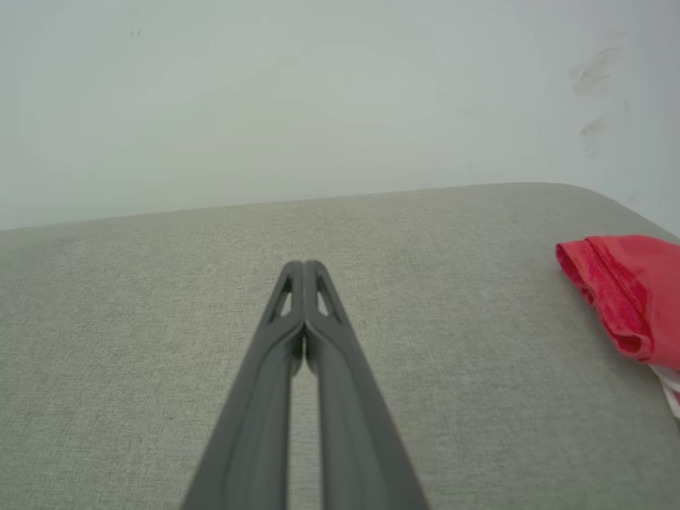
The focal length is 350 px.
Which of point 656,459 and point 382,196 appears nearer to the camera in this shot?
point 656,459

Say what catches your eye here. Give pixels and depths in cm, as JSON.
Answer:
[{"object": "garment", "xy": [662, 304], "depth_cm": 22.3}]

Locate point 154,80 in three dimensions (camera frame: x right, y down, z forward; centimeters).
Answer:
(-31.7, -30.1, 55.7)

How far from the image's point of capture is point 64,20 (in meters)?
0.50

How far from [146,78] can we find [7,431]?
564 mm

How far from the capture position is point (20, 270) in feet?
1.17

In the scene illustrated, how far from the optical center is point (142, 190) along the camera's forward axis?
656 mm

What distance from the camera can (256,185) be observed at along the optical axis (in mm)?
660

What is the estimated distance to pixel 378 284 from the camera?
303 millimetres

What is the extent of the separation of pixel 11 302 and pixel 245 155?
428 mm

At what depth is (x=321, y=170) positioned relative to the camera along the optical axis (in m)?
0.65

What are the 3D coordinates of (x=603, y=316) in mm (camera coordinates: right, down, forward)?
(164, 39, 234)

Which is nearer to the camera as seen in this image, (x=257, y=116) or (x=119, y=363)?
(x=119, y=363)

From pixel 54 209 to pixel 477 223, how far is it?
2.654 feet

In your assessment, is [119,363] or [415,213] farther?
[415,213]

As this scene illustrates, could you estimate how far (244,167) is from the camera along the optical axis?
641mm

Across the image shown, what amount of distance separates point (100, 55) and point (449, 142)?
0.62 meters

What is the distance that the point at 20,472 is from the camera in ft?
0.59
